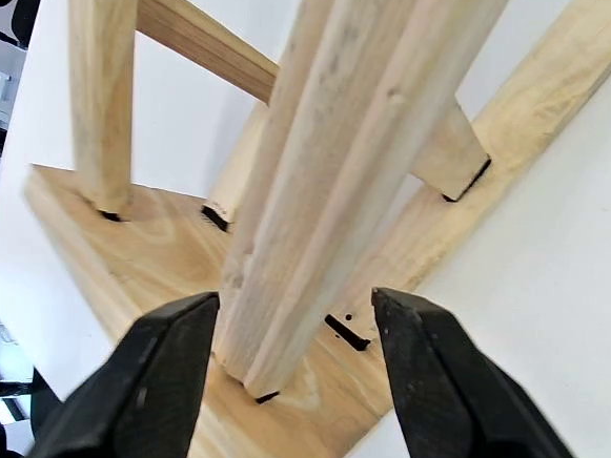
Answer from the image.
The leg at (352, 154) has a depth from the camera of 8.2cm.
Out of pixel (391, 251) and pixel (395, 335), closest to the camera is pixel (395, 335).
The vector from the leg at (352, 154) to pixel (200, 368) has a length of 6.8cm.
Going straight from pixel (96, 223) to pixel (171, 246) covers 3.6cm.
The difference in camera distance, pixel (171, 246) minus pixel (366, 2), is 10.3cm.
